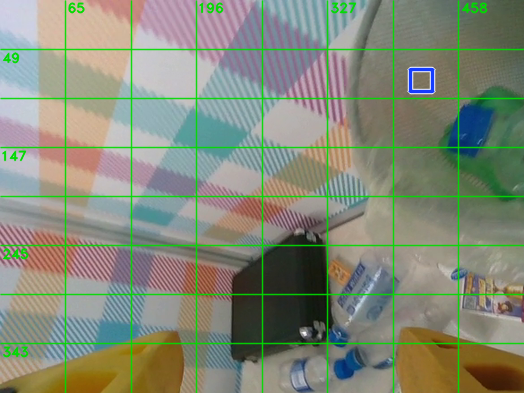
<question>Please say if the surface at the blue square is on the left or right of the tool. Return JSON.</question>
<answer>{"estimate": "right"}</answer>
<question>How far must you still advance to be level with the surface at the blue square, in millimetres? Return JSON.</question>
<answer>{"estimate_mm": 222}</answer>
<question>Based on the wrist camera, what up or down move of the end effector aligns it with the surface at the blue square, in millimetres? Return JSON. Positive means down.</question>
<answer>{"down_mm": -47}</answer>
